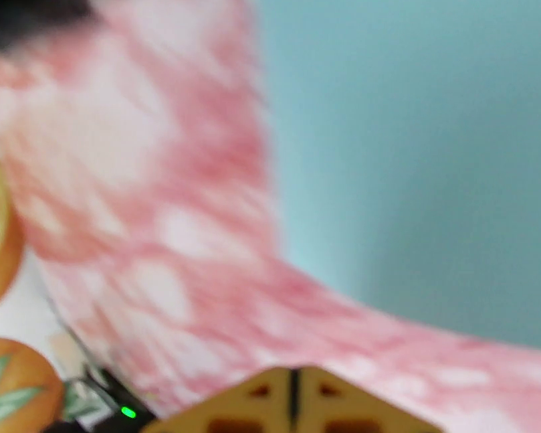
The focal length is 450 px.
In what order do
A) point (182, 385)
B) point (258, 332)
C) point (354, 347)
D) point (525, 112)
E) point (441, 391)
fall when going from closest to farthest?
point (525, 112), point (441, 391), point (354, 347), point (258, 332), point (182, 385)

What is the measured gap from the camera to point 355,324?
5.39 inches

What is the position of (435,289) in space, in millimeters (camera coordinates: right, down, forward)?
(42, 19, 109)

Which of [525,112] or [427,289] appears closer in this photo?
[525,112]

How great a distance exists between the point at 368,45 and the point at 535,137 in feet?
0.139

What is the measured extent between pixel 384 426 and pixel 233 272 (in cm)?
11.3

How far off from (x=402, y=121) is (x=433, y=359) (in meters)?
0.070

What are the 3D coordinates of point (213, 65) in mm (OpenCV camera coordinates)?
(-18, -47, 134)

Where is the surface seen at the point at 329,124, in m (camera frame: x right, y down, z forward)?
(0.015, -0.023, 0.112)

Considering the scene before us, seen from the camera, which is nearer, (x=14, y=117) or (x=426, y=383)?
(x=426, y=383)

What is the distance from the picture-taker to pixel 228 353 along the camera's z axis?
0.214 meters

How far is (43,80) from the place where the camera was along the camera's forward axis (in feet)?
0.866

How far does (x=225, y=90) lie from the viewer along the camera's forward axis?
13.5 centimetres

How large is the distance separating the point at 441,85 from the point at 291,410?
7.1cm

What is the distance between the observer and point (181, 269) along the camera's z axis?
0.210m

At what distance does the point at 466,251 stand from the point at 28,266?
71.3 cm

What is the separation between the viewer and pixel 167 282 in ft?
0.756

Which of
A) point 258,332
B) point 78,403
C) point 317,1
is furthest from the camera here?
point 78,403

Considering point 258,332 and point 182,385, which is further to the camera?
point 182,385

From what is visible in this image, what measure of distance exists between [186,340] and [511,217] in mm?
204

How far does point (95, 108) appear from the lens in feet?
0.690

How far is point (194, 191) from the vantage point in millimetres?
171

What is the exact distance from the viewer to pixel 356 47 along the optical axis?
96mm
